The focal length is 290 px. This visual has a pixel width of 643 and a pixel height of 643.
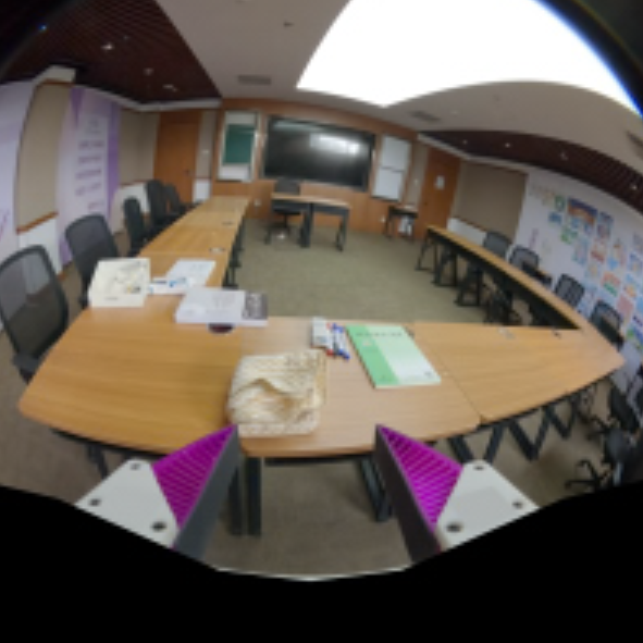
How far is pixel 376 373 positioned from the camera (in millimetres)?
728

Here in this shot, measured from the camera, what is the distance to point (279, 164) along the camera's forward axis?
5.142 m

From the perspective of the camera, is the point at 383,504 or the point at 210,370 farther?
the point at 383,504

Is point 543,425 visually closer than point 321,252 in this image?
Yes

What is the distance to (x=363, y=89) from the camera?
3106mm

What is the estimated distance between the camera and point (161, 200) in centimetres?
244.1

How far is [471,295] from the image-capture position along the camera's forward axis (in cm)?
391.4

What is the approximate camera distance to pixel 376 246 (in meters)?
5.309

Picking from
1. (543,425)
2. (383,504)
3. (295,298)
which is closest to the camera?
(383,504)

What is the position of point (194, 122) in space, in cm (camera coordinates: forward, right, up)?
(435.2, -257.1, 411.9)

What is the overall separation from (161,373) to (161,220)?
243.5 centimetres

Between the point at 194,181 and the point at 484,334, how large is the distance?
6026mm

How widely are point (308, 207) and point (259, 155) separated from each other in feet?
6.931

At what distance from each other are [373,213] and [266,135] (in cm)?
295.9

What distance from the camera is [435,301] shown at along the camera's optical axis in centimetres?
340.8

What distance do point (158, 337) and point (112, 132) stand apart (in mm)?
4757

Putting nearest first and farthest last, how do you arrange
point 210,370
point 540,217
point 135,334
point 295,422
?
point 295,422 → point 210,370 → point 135,334 → point 540,217

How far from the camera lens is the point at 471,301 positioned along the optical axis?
363.8 centimetres

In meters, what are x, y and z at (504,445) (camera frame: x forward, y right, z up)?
(1.474, 1.229, -0.821)

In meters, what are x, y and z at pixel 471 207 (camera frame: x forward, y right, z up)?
(5.955, 3.739, 2.814)

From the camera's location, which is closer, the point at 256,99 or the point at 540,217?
the point at 540,217

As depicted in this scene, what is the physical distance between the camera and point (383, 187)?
5.863 metres

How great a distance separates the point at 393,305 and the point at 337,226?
3597mm
